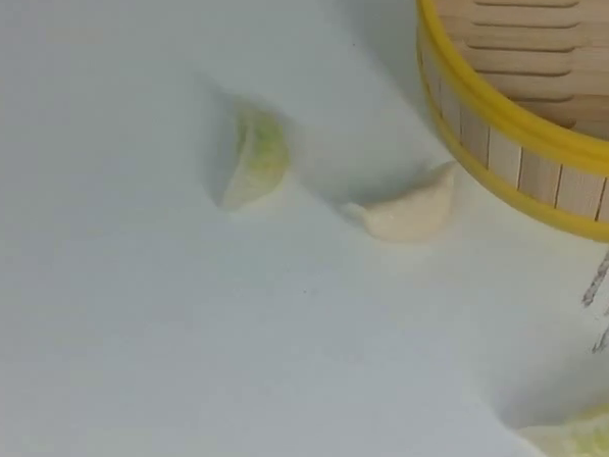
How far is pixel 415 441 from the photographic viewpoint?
1.254ft

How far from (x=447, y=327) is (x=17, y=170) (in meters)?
0.235

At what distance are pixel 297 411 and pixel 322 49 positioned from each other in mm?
200

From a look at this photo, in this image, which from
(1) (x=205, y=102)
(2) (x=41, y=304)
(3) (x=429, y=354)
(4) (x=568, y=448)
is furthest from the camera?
(1) (x=205, y=102)

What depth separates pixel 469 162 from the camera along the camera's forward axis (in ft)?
1.421

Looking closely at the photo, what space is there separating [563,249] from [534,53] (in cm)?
9.6

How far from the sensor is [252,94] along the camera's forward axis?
488 mm

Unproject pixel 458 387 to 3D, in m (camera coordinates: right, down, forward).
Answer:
(0.066, 0.068, 0.391)

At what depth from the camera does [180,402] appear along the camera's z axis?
1.341 ft

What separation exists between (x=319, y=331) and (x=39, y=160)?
0.178 meters

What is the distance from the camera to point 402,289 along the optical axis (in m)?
0.418

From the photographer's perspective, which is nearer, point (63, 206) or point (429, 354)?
point (429, 354)

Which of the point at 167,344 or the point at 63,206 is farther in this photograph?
the point at 63,206

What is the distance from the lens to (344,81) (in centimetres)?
48.3

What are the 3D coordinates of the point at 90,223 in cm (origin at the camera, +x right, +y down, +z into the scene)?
(-10.4, -0.2, 46.3)

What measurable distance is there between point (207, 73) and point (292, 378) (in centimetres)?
18.2

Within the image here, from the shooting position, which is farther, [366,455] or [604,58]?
[604,58]

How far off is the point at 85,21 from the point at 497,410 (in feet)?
1.037

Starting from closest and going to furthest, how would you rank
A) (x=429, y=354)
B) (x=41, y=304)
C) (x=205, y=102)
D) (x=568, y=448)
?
(x=568, y=448)
(x=429, y=354)
(x=41, y=304)
(x=205, y=102)

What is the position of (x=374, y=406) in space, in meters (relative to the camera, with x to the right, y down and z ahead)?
(0.030, 0.076, 0.393)

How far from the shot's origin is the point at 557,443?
1.181 ft

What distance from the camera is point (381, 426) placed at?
0.388m

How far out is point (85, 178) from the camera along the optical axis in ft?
1.564
